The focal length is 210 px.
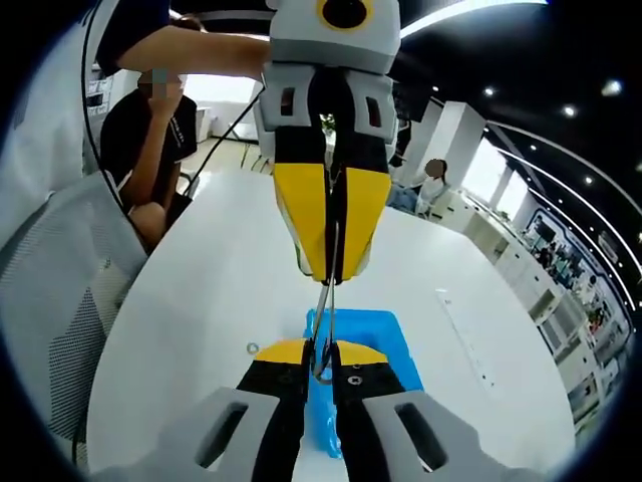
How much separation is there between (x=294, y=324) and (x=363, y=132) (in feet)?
0.809

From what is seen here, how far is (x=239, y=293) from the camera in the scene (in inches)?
10.97

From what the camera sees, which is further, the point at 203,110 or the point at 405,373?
the point at 203,110

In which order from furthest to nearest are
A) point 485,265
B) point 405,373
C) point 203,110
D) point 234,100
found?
point 234,100 → point 203,110 → point 485,265 → point 405,373

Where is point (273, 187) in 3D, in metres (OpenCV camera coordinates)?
(-0.148, -0.175, 0.606)

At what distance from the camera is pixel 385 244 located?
0.543 m

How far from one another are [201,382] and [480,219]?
131.48 inches

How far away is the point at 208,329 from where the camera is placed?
21.6 cm

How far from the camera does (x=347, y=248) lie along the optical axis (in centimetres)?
8.2

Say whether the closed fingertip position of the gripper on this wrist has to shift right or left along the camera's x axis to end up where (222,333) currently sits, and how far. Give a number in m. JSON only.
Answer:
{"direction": "left", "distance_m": 0.125}

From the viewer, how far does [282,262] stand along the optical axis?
0.362 m

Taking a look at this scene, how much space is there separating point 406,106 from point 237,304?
195.0 centimetres

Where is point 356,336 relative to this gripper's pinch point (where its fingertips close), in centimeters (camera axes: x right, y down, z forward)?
(4.4, 6.7, 15.3)

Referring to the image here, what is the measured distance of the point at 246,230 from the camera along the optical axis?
0.401 m

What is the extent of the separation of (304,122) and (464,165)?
188.93 inches

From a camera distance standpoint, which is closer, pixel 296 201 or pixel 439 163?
pixel 296 201

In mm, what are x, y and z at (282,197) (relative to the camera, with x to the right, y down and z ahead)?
(-15, -19, 79)

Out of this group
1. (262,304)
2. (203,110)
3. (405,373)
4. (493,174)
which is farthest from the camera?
(493,174)

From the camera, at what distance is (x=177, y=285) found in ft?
0.800

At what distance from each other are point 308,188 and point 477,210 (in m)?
3.389

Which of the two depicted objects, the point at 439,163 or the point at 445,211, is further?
the point at 445,211

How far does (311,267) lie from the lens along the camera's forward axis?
79 mm

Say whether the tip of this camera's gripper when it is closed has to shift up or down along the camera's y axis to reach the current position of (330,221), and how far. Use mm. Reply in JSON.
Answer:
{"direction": "up", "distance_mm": 71}

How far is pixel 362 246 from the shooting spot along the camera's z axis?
3.26 inches

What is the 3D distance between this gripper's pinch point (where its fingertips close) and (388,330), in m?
0.171

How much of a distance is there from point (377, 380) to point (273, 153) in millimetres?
107

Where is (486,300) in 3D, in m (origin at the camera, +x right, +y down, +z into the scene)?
(0.499, 0.167, 0.493)
